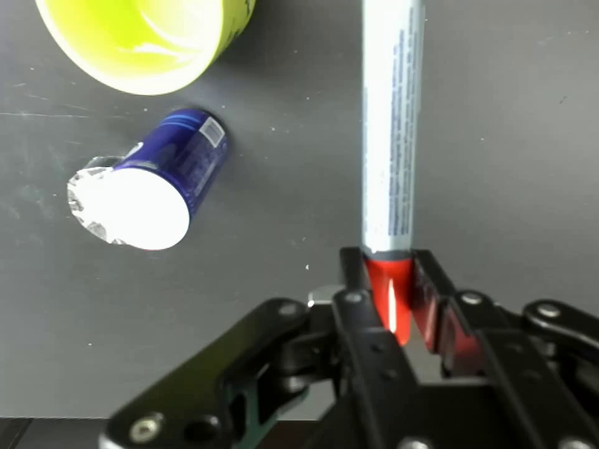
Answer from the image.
spatial distance the surface at (553, 364) to the surface at (485, 121) (metres)	0.233
3D distance between the surface at (71, 128) and the surface at (543, 115) (metres)	0.341
the surface at (372, 328) camera distance (metres)	0.106
Euclidean the surface at (369, 358)–the surface at (372, 328) (metres)	0.013
the surface at (543, 115) distance to camera (metres)	0.308
the surface at (369, 358) or the surface at (224, 55) in front	surface at (369, 358)
greater camera distance (the surface at (553, 364), the surface at (485, 121))	surface at (485, 121)
